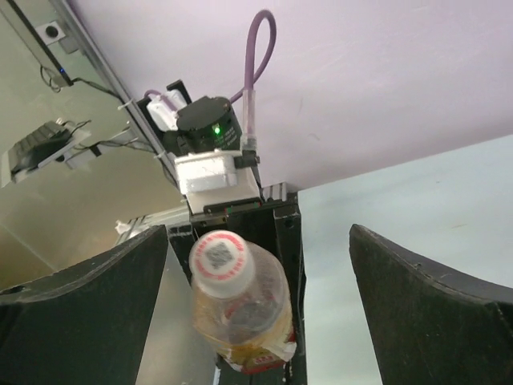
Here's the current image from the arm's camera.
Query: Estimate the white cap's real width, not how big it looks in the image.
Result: Approximately 0.032 m.
